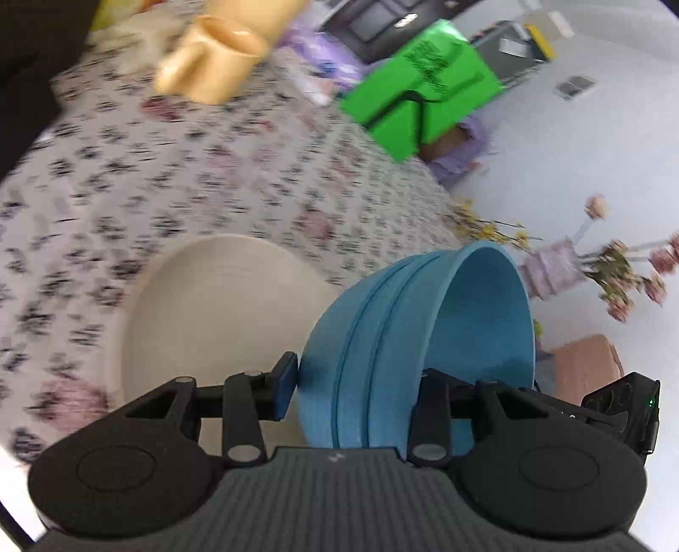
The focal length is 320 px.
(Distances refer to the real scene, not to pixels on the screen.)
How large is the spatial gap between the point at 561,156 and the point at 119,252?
2018 millimetres

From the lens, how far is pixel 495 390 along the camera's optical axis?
8.7cm

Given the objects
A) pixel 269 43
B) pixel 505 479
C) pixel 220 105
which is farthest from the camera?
pixel 269 43

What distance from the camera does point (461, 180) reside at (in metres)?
2.08

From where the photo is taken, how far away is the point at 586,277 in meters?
0.65

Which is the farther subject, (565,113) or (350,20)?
(350,20)

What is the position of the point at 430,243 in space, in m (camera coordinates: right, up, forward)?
(0.164, 0.071, 0.546)

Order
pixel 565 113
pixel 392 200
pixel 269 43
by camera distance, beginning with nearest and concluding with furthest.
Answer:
pixel 269 43 → pixel 392 200 → pixel 565 113

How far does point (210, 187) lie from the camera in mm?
259

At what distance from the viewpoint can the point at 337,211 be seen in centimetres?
38.3

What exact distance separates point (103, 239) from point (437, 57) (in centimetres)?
56.6

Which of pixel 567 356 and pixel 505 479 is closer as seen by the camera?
pixel 505 479

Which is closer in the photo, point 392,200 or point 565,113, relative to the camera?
point 392,200

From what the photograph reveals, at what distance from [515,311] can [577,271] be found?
0.67m

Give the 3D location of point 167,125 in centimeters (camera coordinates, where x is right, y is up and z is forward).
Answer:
(-16.5, 15.3, 24.6)

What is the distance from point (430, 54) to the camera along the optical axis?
1.434 feet

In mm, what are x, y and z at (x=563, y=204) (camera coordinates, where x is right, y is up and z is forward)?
(1112, 387, 1243)

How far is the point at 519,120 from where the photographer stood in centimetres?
192.2

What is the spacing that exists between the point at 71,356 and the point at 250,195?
0.21m

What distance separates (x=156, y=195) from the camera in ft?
0.71

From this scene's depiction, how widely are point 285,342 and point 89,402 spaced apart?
6.04 inches

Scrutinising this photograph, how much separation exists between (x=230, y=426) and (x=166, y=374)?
12.4cm

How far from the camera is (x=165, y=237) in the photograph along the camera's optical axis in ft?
0.69
